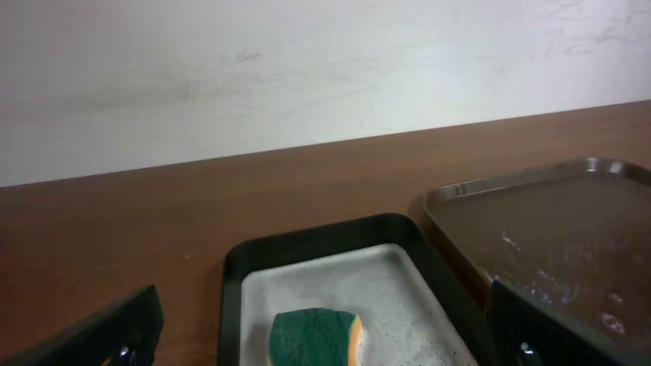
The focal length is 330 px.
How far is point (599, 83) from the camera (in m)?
0.657
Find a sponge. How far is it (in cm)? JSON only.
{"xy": [315, 337], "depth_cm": 23.4}
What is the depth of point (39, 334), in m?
0.299
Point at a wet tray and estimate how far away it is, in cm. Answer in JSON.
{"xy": [545, 225], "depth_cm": 36.9}
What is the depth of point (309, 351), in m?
0.226
